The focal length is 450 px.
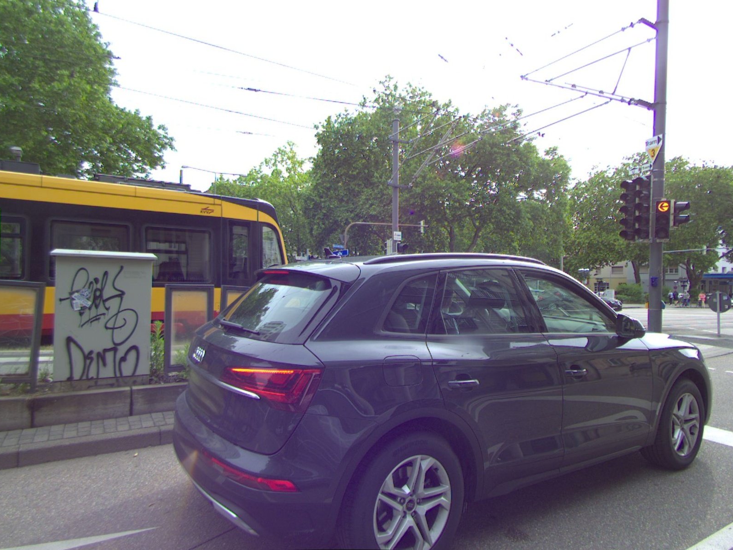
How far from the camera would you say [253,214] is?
11.0 meters

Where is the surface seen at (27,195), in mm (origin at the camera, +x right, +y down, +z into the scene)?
(-6518, -1479, 8447)

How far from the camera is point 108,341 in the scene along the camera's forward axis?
4157mm

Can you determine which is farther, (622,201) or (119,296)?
(622,201)

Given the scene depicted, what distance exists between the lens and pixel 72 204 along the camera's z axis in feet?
28.9

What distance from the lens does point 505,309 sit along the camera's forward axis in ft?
9.73

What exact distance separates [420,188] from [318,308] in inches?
1394

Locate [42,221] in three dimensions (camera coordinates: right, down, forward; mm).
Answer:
(-6364, -1009, 8646)

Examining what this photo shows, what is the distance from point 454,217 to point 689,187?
41.1 m

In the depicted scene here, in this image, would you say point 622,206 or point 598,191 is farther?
point 598,191

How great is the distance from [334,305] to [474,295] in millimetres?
1290

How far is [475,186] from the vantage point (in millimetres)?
37092

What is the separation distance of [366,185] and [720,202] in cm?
4779

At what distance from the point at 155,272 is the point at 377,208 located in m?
33.6

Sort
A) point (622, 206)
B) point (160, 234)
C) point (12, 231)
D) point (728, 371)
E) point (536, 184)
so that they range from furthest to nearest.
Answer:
1. point (536, 184)
2. point (160, 234)
3. point (622, 206)
4. point (12, 231)
5. point (728, 371)

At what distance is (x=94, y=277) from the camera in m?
4.13

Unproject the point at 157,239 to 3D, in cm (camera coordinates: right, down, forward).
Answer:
(-456, -74, 968)

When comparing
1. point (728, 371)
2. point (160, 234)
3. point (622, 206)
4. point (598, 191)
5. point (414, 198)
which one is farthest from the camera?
point (598, 191)

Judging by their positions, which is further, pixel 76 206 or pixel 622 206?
pixel 622 206

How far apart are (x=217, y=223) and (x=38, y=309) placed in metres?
6.72

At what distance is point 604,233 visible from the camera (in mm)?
73476

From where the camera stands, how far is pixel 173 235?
12.1 meters

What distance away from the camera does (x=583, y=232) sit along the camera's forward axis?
74.4 metres
